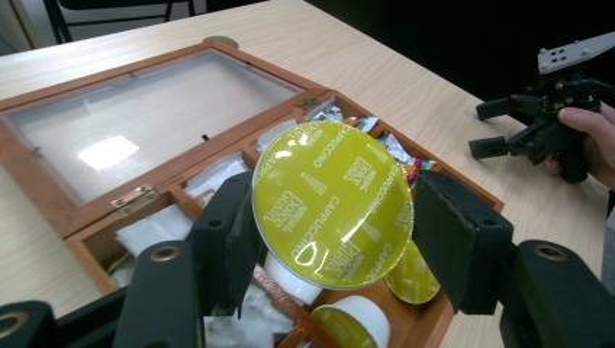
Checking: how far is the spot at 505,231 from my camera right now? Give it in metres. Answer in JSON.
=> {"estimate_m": 0.068}
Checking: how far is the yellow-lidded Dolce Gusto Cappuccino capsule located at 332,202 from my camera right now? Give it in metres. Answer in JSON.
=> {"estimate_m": 0.095}
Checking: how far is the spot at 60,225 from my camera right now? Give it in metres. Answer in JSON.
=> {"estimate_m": 0.184}
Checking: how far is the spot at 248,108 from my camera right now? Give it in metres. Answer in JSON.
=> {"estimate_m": 0.356}
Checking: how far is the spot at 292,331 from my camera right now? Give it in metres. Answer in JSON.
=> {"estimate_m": 0.170}
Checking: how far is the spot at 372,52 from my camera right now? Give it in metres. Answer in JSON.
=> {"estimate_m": 0.524}
